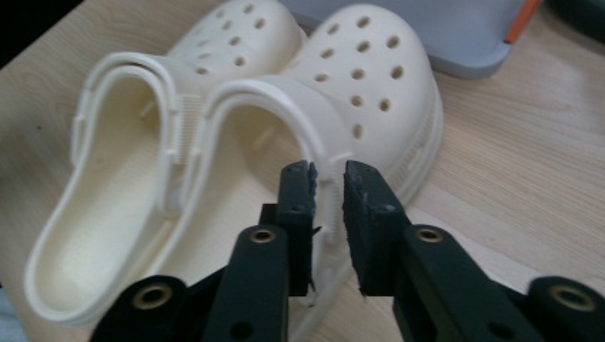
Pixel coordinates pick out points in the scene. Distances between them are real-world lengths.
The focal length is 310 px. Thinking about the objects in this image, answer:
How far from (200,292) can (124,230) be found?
6.97 inches

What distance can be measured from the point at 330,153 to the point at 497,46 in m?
0.195

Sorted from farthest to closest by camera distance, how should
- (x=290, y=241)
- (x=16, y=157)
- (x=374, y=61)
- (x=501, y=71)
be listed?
(x=16, y=157), (x=501, y=71), (x=374, y=61), (x=290, y=241)

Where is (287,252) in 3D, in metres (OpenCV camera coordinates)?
(-0.003, 0.018, 0.068)

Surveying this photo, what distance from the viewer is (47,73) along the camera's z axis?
1.207 feet

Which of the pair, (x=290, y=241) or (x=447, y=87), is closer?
(x=290, y=241)

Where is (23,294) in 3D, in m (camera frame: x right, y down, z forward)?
(-0.216, 0.095, 0.239)

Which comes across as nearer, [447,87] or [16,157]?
[447,87]

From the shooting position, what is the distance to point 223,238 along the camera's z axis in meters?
0.201

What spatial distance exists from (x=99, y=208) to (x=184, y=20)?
240mm

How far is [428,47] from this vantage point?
23.5 cm

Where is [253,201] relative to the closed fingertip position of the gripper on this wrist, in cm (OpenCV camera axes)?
(-4.2, 1.2, 9.9)

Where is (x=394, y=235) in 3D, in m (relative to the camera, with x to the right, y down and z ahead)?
(0.023, 0.015, 0.075)

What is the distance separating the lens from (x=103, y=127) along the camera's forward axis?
197mm

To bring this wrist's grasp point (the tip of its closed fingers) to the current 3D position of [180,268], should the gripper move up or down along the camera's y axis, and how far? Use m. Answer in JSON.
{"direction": "down", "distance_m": 0.052}

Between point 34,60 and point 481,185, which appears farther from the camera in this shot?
point 34,60

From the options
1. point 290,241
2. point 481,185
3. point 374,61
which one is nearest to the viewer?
point 290,241

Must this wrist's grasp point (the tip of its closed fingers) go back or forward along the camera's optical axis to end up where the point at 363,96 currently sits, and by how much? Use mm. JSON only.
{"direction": "forward", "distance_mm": 44}

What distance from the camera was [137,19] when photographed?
1.226ft

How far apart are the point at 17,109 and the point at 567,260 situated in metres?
0.515

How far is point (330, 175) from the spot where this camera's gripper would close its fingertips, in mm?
9

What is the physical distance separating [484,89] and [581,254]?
0.393 feet

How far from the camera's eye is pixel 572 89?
0.206m

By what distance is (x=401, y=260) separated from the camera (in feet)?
0.238

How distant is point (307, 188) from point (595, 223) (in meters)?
0.182

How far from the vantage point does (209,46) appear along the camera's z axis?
0.209 metres

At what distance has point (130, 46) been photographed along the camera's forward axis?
352 millimetres
